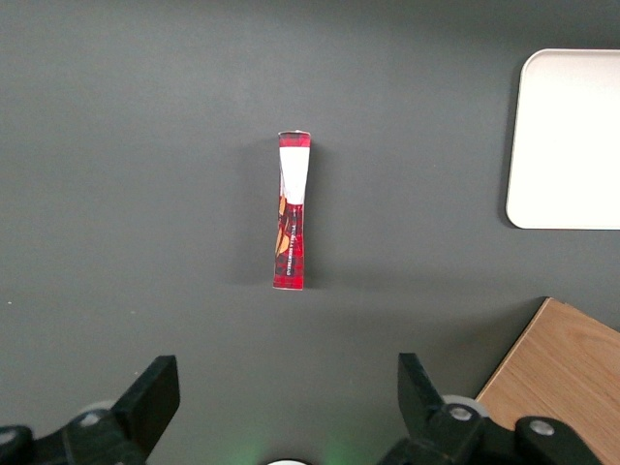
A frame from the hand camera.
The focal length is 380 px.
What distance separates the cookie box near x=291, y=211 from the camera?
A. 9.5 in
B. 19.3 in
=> B
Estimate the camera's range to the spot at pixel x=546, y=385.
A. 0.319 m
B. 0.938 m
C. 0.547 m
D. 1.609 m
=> C
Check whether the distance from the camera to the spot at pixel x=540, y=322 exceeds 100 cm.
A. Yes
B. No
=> B
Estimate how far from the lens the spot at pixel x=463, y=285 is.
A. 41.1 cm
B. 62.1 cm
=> B
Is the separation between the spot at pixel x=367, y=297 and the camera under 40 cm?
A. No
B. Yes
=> A
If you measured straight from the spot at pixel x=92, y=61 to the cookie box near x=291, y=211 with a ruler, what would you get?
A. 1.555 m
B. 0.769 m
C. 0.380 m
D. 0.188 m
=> C
